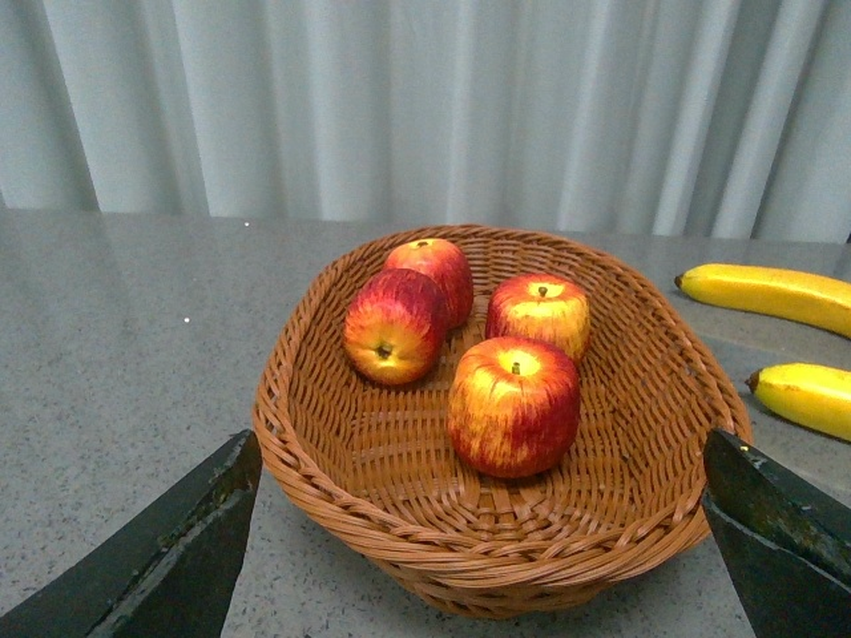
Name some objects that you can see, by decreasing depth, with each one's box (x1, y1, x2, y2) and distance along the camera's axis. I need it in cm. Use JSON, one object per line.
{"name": "yellow banana", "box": [674, 263, 851, 338], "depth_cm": 44.6}
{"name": "red apple", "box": [384, 238, 473, 328], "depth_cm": 37.5}
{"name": "yellow banana", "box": [746, 363, 851, 441], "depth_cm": 32.8}
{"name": "red apple", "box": [485, 274, 590, 364], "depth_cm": 32.4}
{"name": "red apple", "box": [343, 268, 448, 385], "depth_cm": 31.8}
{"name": "brown wicker basket", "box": [253, 225, 753, 618], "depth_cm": 28.6}
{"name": "red apple", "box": [447, 336, 580, 478], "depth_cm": 24.6}

